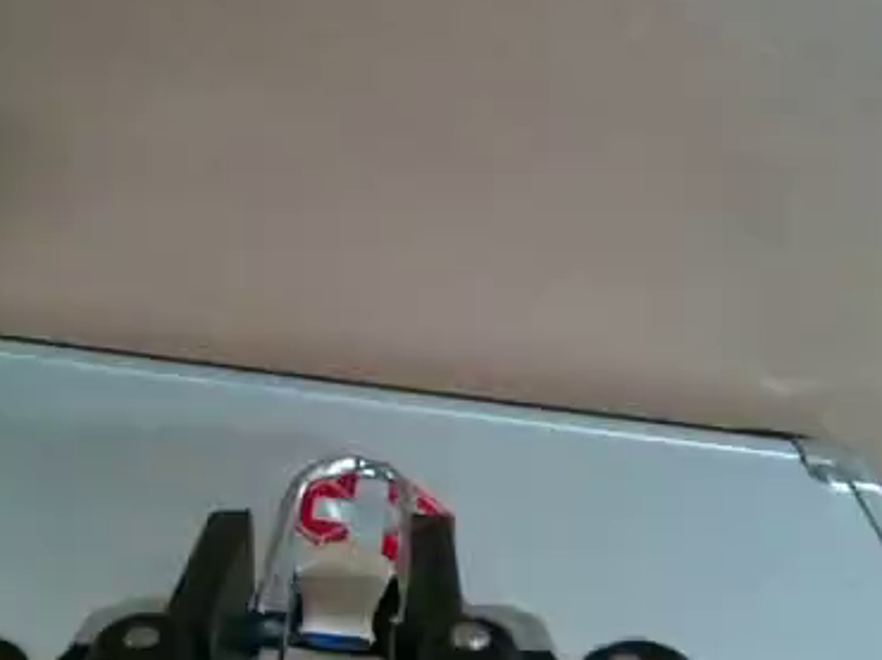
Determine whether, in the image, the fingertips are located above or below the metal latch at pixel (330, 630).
The fingertips appear above the metal latch at pixel (330, 630) in the image.
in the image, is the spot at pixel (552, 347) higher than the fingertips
Yes.
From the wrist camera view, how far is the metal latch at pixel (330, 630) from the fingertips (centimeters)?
About 1.4 cm from the metal latch at pixel (330, 630).
